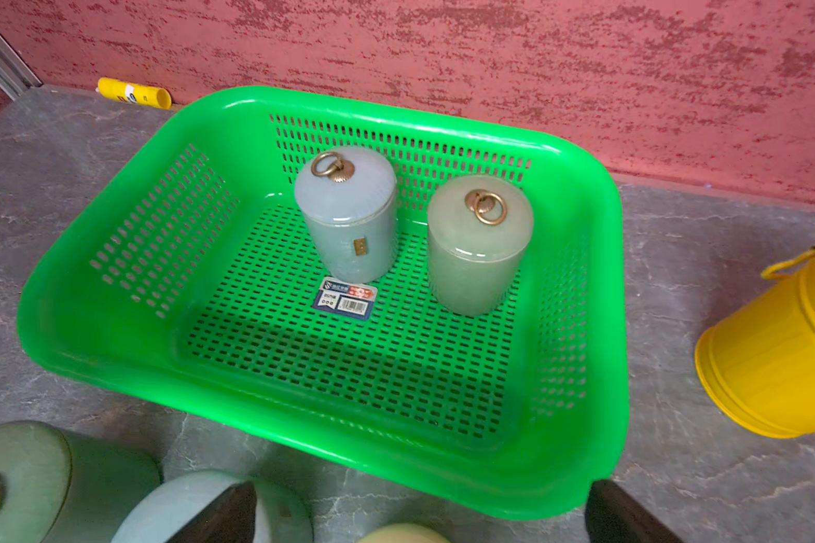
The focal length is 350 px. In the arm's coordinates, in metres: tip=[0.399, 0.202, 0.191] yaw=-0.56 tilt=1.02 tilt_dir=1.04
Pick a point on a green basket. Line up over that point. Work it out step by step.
Green basket: pixel (474, 409)
Where the gripper would land: (422, 519)
Error right in the picture: about 0.040 m
Error up in the picture: about 0.075 m
Picture right, in the arm's axes = (cos(yaw), sin(yaw)) = (cos(-0.56), sin(-0.56)) = (0.847, -0.531)
Picture up, in the arm's axes = (-sin(yaw), cos(yaw)) = (0.531, 0.847)
Move = error right * picture right + error up * picture up = 0.040 * (0.847, -0.531) + 0.075 * (0.531, 0.847) = (0.074, 0.042) m
New position = tip + move = (0.399, 0.202) + (0.074, 0.042) = (0.473, 0.244) m
Distance to move = sqrt(0.074^2 + 0.042^2) = 0.085 m
Lined up to begin with (within 0.02 m)? 0.085 >= 0.02, so no
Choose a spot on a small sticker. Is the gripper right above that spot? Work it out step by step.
Small sticker: pixel (346, 299)
Where the gripper would land: (422, 519)
Error right in the picture: about -0.072 m
Error up in the picture: about 0.168 m
Picture right, in the arm's axes = (cos(yaw), sin(yaw)) = (cos(-0.56), sin(-0.56)) = (0.847, -0.531)
Picture up, in the arm's axes = (-sin(yaw), cos(yaw)) = (0.531, 0.847)
Move = error right * picture right + error up * picture up = -0.072 * (0.847, -0.531) + 0.168 * (0.531, 0.847) = (0.028, 0.181) m
New position = tip + move = (0.399, 0.202) + (0.028, 0.181) = (0.427, 0.383) m
Distance to move = sqrt(0.028^2 + 0.181^2) = 0.183 m
Lined up (within 0.02 m)? 0.183 >= 0.02, so no
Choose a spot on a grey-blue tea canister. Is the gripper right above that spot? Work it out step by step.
Grey-blue tea canister: pixel (346, 182)
Where the gripper would land: (422, 519)
Error right in the picture: about -0.058 m
Error up in the picture: about 0.205 m
Picture right, in the arm's axes = (cos(yaw), sin(yaw)) = (cos(-0.56), sin(-0.56)) = (0.847, -0.531)
Picture up, in the arm's axes = (-sin(yaw), cos(yaw)) = (0.531, 0.847)
Move = error right * picture right + error up * picture up = -0.058 * (0.847, -0.531) + 0.205 * (0.531, 0.847) = (0.060, 0.204) m
New position = tip + move = (0.399, 0.202) + (0.060, 0.204) = (0.459, 0.406) m
Distance to move = sqrt(0.060^2 + 0.204^2) = 0.213 m
Lined up (within 0.02 m)? 0.213 >= 0.02, so no
